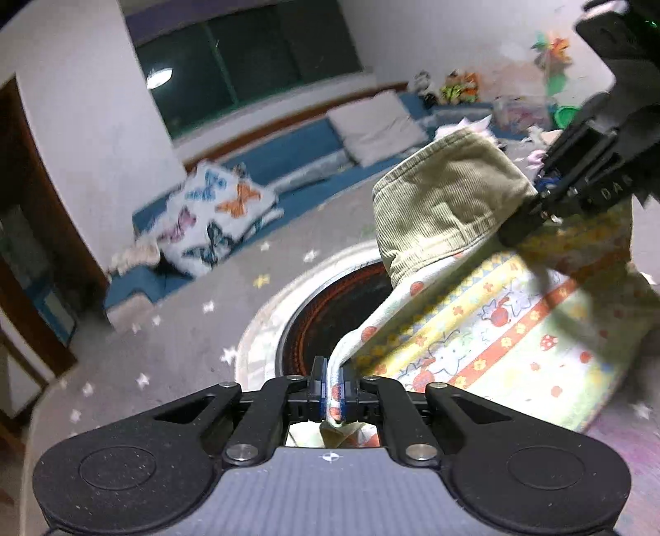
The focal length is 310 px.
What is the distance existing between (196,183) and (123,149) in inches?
23.31

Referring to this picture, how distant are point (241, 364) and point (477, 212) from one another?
0.250 m

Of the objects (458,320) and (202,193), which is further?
(202,193)

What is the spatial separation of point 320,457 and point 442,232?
0.501ft

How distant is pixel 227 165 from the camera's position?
5.398 ft

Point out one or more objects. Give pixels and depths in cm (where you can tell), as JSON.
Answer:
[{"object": "white pillow", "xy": [375, 124], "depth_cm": 182.8}, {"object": "dark window", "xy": [248, 62]}]

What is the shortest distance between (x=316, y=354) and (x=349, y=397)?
17.5cm

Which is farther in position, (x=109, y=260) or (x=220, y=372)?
(x=109, y=260)

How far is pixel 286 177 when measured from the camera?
179.5cm

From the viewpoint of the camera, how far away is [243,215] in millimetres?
1414

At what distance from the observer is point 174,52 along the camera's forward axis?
168.9 centimetres

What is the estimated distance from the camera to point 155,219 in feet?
4.496

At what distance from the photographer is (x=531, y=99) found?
138.5 cm

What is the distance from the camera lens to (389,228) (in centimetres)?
17.9

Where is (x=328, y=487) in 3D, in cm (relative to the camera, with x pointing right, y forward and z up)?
(-0.1, 4.9, -3.7)

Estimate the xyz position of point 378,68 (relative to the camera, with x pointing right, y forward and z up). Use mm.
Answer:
(450, 2431, 2183)

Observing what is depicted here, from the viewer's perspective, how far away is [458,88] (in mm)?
1860

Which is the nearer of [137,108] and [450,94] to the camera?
[137,108]
